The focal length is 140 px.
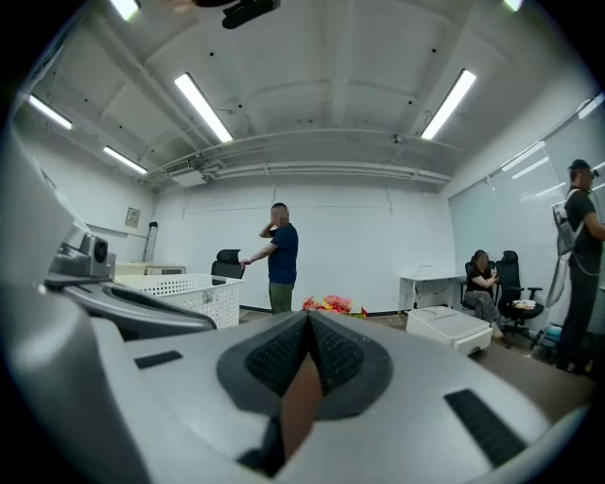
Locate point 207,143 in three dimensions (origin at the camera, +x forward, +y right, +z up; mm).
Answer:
(2318, -2170, 2094)

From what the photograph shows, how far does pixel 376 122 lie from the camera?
2.259 metres

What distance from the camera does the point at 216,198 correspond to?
3.094 meters

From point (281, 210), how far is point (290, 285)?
0.768 metres

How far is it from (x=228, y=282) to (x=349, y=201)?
8.998ft

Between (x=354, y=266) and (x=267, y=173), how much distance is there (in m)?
2.452

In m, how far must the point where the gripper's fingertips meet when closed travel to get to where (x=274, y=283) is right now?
1.337

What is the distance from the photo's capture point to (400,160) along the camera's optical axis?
2600 millimetres

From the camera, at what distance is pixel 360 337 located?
0.069 meters

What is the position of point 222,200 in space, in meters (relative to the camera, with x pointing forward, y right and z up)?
(3.063, -2.073, 0.960)

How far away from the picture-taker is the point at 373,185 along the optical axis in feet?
9.244

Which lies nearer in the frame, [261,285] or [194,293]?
[194,293]

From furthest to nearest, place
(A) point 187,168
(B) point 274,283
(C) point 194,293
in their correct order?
(A) point 187,168 → (B) point 274,283 → (C) point 194,293

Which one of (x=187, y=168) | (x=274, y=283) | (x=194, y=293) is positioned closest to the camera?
(x=194, y=293)

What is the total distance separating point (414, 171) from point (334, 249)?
2176mm

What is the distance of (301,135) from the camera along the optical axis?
2.614 meters

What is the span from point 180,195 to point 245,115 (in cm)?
305.0

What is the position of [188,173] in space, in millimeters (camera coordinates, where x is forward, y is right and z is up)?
(2491, -2729, 1530)

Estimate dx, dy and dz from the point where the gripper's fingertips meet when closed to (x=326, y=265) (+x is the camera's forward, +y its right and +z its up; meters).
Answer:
(2.526, 0.345, -0.408)

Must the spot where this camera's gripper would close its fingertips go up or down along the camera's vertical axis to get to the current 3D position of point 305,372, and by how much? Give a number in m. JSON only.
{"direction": "down", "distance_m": 0.289}

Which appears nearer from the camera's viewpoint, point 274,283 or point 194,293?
point 194,293

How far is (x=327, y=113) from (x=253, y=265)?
11.061ft

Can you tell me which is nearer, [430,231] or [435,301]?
[435,301]

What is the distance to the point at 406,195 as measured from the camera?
8.857 feet

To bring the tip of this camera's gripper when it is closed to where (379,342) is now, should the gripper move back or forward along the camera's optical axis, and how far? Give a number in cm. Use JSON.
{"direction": "back", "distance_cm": 4.1}

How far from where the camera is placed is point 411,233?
100.11 inches

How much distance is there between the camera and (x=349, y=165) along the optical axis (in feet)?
7.638
